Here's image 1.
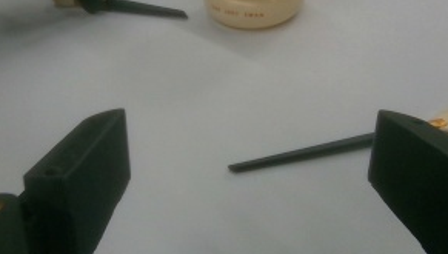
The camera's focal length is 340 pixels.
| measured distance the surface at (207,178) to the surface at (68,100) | 141 mm. |
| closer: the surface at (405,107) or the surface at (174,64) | The surface at (405,107). |
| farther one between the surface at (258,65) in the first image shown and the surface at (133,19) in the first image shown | The surface at (133,19) in the first image shown. |
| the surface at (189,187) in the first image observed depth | 206 mm. |
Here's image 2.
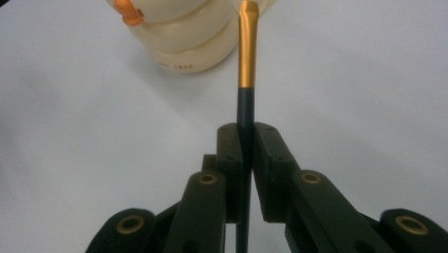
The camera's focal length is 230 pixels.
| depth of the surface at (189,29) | 177 mm. |
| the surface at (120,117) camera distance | 231 mm. |
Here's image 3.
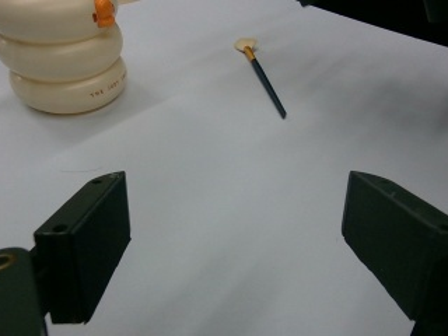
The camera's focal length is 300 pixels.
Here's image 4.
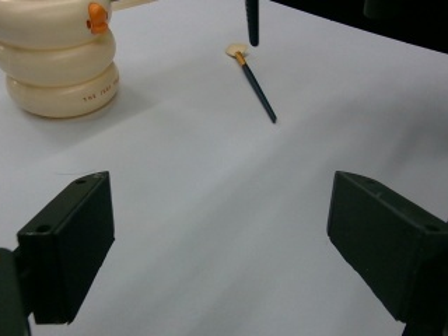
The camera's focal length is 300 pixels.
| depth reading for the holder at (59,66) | 228 mm. |
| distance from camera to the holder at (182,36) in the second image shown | 180 mm. |
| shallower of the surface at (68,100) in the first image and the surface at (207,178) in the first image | The surface at (207,178) in the first image. |
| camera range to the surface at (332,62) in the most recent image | 423 mm. |
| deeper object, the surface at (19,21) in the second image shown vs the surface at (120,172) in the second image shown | The surface at (19,21) in the second image shown. |
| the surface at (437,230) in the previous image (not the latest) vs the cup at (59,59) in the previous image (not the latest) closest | The surface at (437,230) in the previous image (not the latest). |
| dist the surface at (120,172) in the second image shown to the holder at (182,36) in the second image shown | 130 mm. |
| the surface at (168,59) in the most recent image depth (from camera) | 371 mm. |
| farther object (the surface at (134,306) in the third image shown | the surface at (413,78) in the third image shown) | The surface at (413,78) in the third image shown. |
